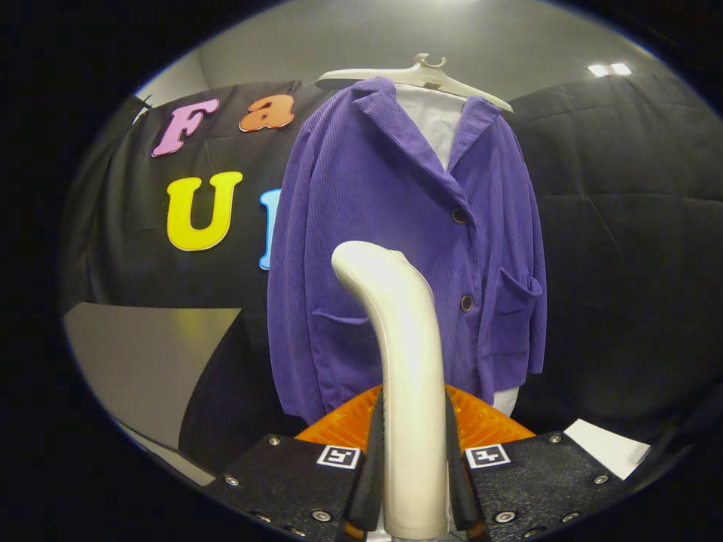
Camera-to-spot at (386,315) range?
Answer:
0.117 m
Please compute the straight-line distance between the garment steamer at (398,362) and the white shirt at (436,123).
Answer:
0.358 m
Give me the depth of the white shirt at (436,123).
Answer:
0.288 m
What's the distance from my viewpoint to the garment steamer at (398,362)?
Answer:
0.104 m
Is the spot at (608,262) at a shallower depth than the spot at (317,348)? Reply YES or NO.
Answer:
NO
Check: the spot at (406,171) nearer than 0.6 m to camera? Reply YES or NO.
Answer:
YES
